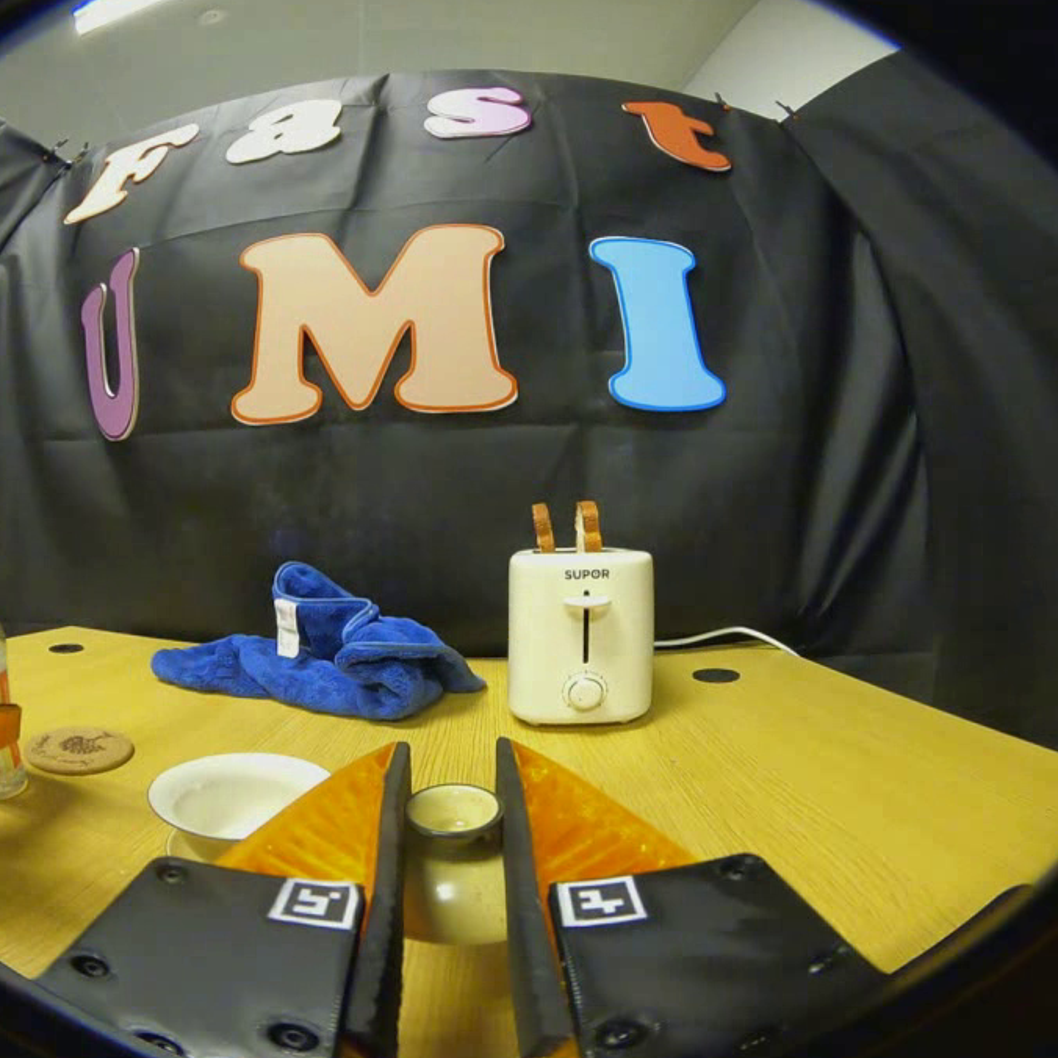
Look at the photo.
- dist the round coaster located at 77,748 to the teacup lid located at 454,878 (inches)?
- Around 14.1 in, point to point.
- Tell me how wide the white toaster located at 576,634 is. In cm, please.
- My estimate is 12.2 cm.
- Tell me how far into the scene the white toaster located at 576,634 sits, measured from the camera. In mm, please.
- The depth is 388 mm.
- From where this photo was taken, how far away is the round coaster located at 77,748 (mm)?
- I'd estimate 272 mm.
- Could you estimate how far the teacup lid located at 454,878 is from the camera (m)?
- The teacup lid located at 454,878 sits about 0.089 m away.
